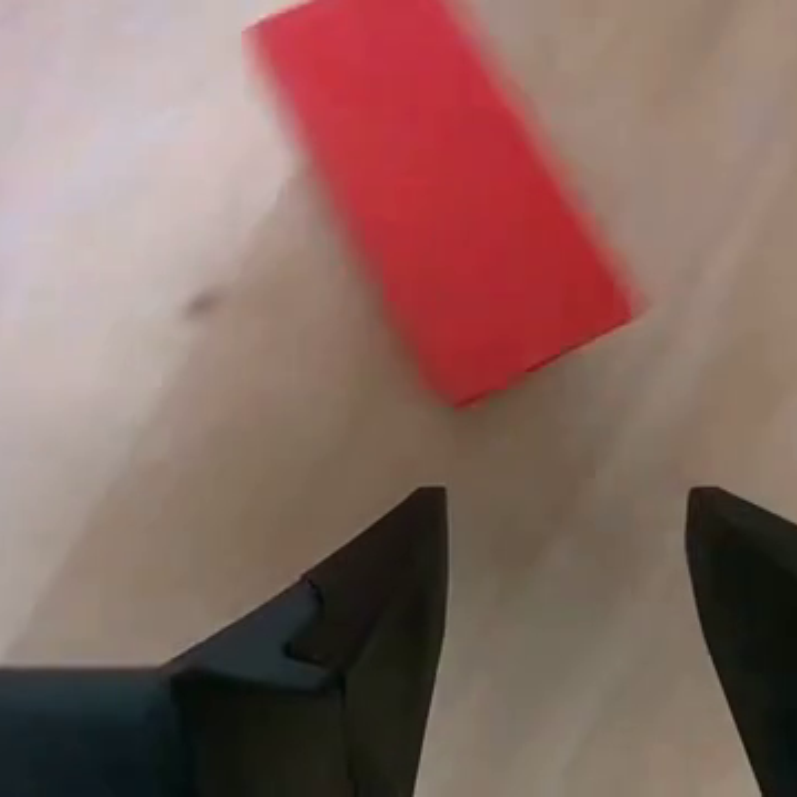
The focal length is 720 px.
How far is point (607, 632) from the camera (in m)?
0.130
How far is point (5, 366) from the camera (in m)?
0.100
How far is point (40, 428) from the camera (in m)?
0.102
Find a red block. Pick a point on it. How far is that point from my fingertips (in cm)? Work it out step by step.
Where the fingertips would meet: at (562, 532), depth ~ 11.0 cm
Red block: at (441, 198), depth ~ 9.6 cm
Forward = object depth - fingertip depth = 9.6 - 11.0 = -1.4 cm
Right of the fingertips ~ -1.7 cm
Down from the fingertips ~ -4.7 cm
Total distance = sqrt(forward**2 + right**2 + down**2) = sqrt((-1.4)**2 + (-1.7)**2 + (-4.7)**2) = 5.2 cm
